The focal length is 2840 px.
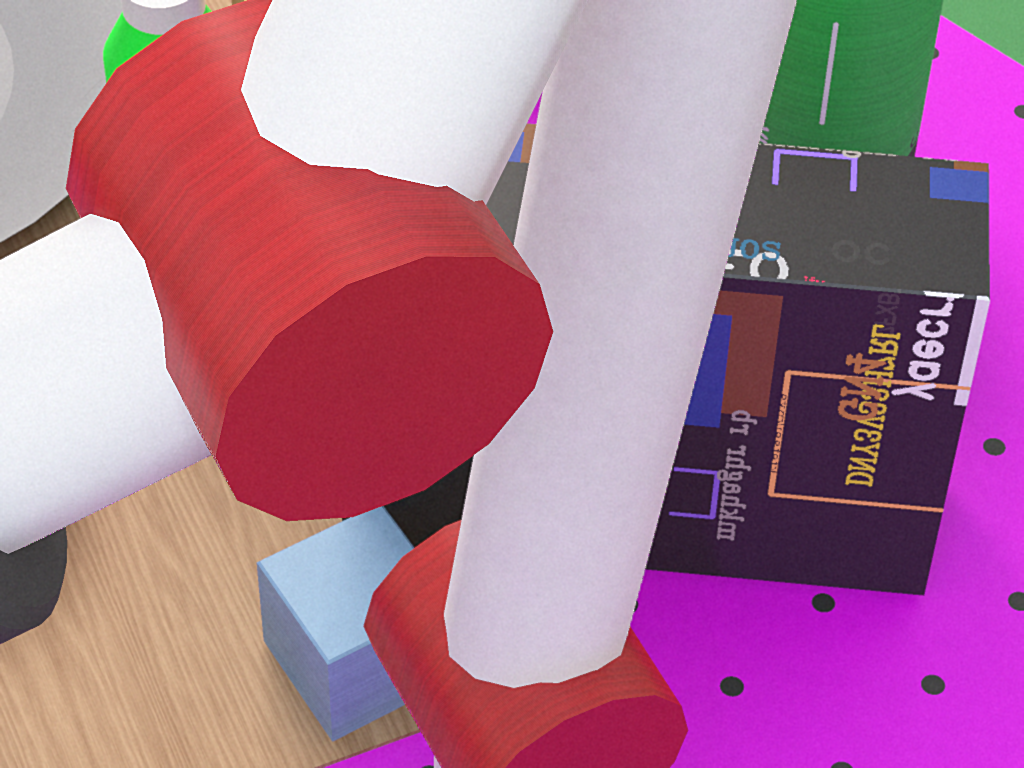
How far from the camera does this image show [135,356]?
46.8cm

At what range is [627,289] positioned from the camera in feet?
1.975

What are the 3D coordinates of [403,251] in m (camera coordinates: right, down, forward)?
(-0.017, -0.021, 0.446)

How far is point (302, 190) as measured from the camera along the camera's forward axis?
0.454 metres

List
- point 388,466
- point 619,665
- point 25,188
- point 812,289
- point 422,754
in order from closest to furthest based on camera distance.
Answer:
point 388,466 → point 619,665 → point 812,289 → point 422,754 → point 25,188

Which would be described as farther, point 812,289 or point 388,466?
point 812,289

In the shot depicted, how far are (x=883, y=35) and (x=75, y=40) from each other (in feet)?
1.104

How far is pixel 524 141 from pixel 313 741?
8.37 inches

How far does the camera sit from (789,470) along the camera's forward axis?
0.940 metres

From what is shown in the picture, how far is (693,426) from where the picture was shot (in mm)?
928

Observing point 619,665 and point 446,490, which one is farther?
point 446,490

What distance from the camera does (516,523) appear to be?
664mm

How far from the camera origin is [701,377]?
908mm

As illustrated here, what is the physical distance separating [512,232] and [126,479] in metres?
0.406

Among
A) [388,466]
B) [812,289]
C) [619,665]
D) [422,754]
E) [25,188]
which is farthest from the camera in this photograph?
[25,188]

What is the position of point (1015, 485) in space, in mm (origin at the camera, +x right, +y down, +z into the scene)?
(181, 37, 1022)

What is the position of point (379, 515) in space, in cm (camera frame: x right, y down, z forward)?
(-4.4, 4.4, 94.6)

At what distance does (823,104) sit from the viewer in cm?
102.7

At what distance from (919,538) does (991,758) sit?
0.077m

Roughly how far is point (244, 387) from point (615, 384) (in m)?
0.188

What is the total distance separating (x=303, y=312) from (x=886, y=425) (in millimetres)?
500

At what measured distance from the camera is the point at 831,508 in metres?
0.954

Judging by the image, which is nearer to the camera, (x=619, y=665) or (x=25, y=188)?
(x=619, y=665)
